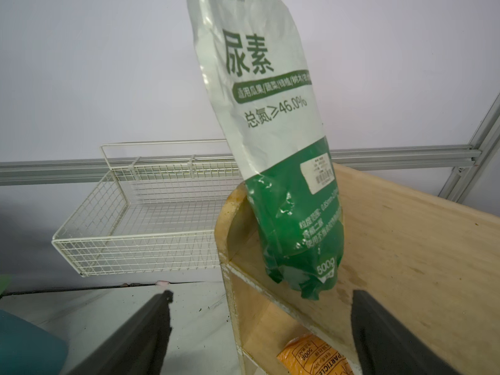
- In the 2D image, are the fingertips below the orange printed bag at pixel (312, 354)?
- no
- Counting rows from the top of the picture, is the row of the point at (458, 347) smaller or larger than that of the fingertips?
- larger
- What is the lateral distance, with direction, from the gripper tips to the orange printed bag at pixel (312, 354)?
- right 0.069 meters
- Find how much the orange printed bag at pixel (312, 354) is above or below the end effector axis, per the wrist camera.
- down 0.220 meters
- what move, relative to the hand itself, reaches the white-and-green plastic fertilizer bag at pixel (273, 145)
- right 0.008 meters; up 0.051 meters; forward 0.059 meters
